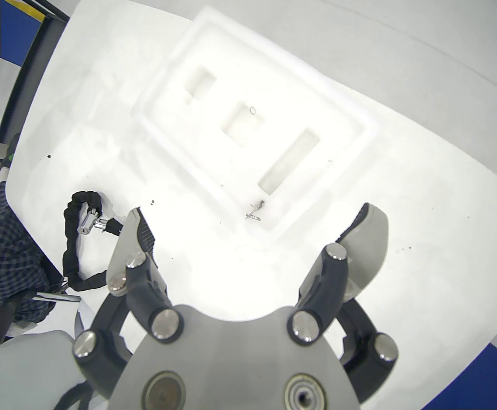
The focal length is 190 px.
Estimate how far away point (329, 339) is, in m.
0.255
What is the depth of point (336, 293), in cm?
6.4
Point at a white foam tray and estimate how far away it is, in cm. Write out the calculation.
Pixel: (252, 121)
Edge pixels: (195, 177), (300, 60)
Size in the image = sqrt((300 - 195)^2 + (177 - 60)^2) = 157 px
Real size: about 20.4 cm
Depth = focal length * real size / size in the image = 190 * 20.4 / 157 = 24.7 cm
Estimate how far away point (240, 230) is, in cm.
28.9
